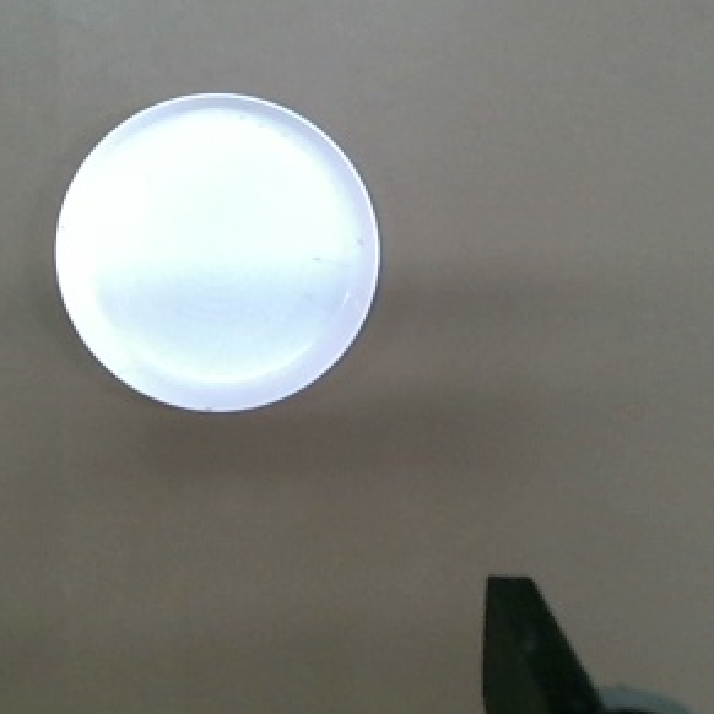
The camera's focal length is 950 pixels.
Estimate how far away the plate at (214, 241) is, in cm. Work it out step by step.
True size: about 18.6 cm
Edges: (57, 252), (379, 252)
Apparent size = 379 - 57 = 322 px
Depth = focal length * true size / apparent size = 950 * 18.6 / 322 = 54.9 cm
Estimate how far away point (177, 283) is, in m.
0.565
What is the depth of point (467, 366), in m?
0.579
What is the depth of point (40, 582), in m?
0.592
